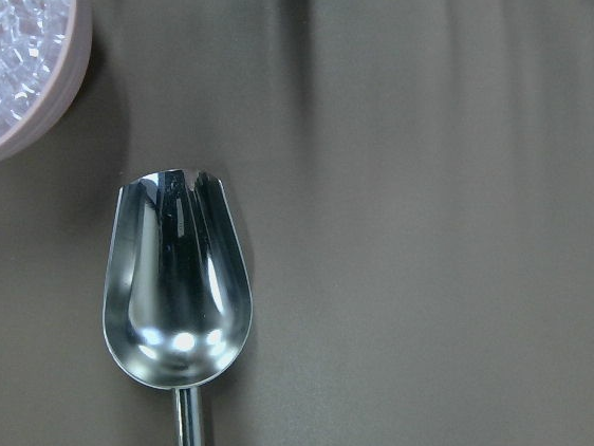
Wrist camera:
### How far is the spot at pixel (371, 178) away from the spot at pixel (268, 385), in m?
Approximately 0.172 m.

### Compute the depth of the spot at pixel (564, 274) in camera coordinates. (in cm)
Looks like 36.8 cm.

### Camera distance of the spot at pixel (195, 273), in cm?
About 34.0 cm from the camera.

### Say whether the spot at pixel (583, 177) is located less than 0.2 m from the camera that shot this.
No

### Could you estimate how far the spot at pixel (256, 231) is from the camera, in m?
Its depth is about 0.364 m.

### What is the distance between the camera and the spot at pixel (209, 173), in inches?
Maybe 13.7 in.

